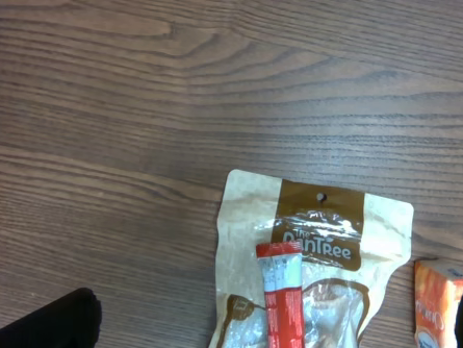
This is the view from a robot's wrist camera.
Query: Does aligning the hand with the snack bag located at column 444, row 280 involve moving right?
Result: yes
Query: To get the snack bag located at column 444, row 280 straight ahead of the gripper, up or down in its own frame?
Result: down
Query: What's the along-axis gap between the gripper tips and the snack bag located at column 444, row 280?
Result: 4.5 in
